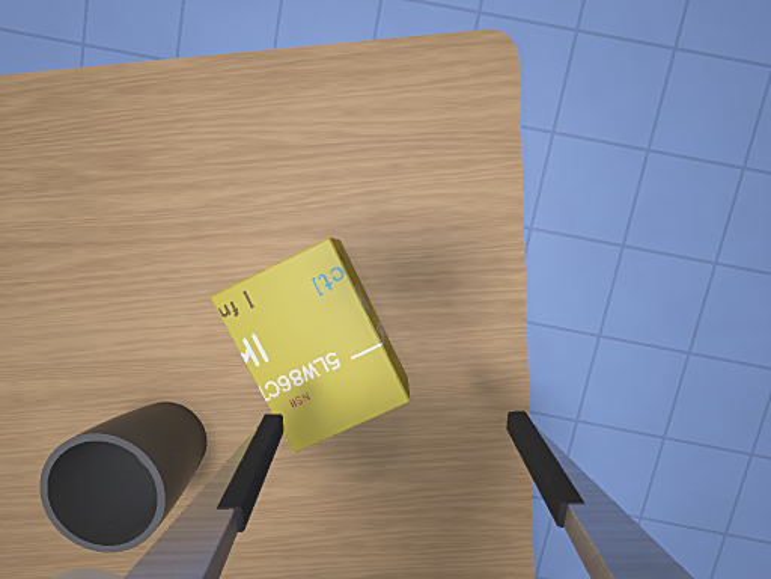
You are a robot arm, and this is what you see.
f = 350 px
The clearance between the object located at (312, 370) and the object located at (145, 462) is 5.4 cm.
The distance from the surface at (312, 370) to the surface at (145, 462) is 8.7 cm.
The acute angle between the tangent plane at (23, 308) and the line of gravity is 90 degrees.
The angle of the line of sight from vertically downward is 6 degrees.
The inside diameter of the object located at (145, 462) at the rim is 5.3 cm.
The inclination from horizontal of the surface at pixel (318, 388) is 0 degrees.
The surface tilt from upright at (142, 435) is 3 degrees.
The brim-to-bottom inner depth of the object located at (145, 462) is 4.5 cm.
